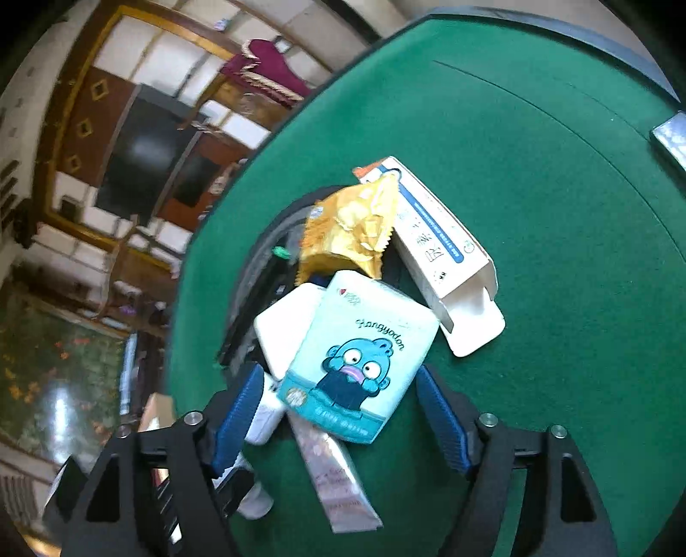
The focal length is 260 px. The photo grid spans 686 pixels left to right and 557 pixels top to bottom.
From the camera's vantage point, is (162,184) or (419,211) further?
(162,184)

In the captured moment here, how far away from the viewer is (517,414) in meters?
0.086

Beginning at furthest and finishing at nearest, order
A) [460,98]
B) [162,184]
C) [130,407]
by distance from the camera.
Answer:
[162,184]
[130,407]
[460,98]

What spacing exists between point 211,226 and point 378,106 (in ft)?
1.497

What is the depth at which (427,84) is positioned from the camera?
193 mm

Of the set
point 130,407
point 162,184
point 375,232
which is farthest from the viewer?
point 162,184

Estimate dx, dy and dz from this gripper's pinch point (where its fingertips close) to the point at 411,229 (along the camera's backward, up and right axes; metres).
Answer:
(-0.002, 0.072, 0.037)

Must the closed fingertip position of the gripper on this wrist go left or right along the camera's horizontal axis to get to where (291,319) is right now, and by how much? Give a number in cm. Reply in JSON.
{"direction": "left", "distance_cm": 2.9}

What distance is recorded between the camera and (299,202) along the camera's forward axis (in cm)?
26.6

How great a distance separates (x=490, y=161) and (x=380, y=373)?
144mm

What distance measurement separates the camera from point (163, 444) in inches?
2.37

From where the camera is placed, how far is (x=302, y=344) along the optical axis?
12.9cm

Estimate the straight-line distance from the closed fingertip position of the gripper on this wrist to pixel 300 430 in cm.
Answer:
5.3

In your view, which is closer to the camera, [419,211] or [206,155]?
[419,211]

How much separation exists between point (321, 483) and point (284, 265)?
18.1cm

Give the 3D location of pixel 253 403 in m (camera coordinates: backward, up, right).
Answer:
(-0.097, -0.044, -0.035)

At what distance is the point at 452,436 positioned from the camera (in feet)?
0.230

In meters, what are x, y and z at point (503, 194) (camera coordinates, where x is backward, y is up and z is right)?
(-0.120, 0.058, 0.094)

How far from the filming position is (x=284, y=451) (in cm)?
17.2

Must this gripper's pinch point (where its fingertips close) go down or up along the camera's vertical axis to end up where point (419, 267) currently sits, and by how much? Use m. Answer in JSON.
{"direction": "up", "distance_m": 0.051}

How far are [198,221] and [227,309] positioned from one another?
2415 mm

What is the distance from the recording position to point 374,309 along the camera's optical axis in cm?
12.3

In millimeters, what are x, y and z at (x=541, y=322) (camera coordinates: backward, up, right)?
(-92, -12, 90)

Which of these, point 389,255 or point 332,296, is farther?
point 389,255

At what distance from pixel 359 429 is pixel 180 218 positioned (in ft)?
8.815

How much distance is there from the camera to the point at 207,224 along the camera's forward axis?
1.897 feet

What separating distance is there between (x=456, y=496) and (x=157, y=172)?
8.088ft
